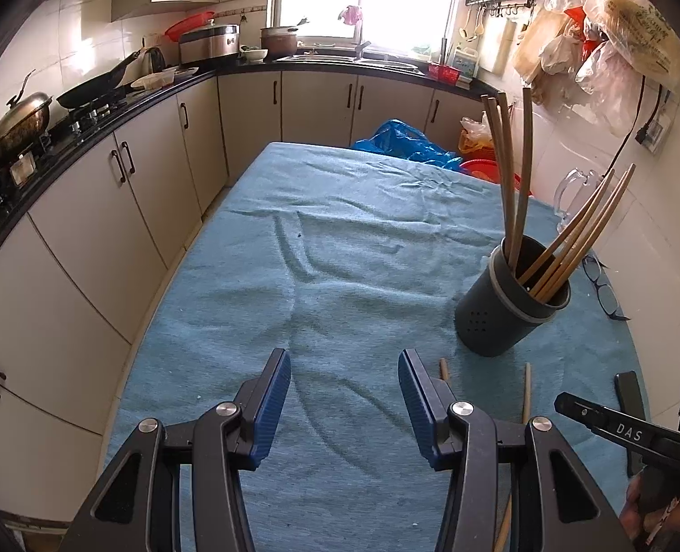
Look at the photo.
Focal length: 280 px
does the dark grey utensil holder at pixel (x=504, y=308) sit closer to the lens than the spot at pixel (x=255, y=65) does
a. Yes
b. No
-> a
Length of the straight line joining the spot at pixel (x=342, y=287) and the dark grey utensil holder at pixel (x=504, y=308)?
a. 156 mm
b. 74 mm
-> a
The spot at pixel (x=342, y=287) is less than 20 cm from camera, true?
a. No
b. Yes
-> a
